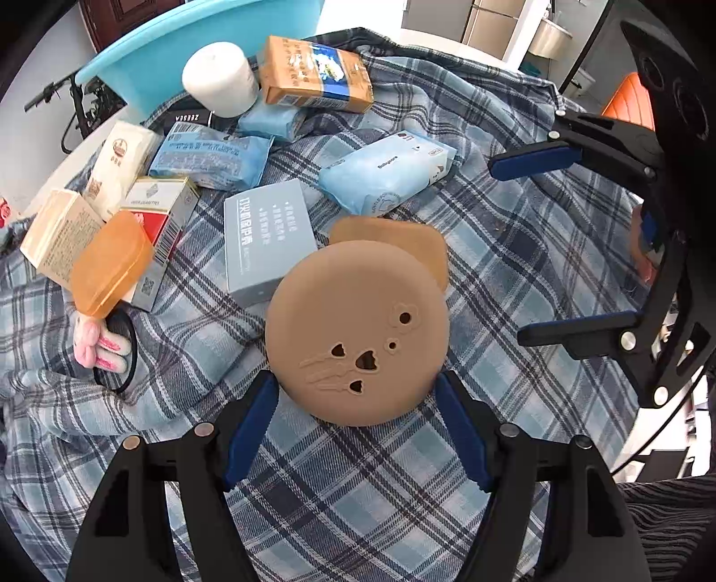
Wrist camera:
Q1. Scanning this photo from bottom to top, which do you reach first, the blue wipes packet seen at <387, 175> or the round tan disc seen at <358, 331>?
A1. the round tan disc

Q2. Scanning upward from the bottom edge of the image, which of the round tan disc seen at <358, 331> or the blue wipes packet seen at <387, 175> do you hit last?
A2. the blue wipes packet

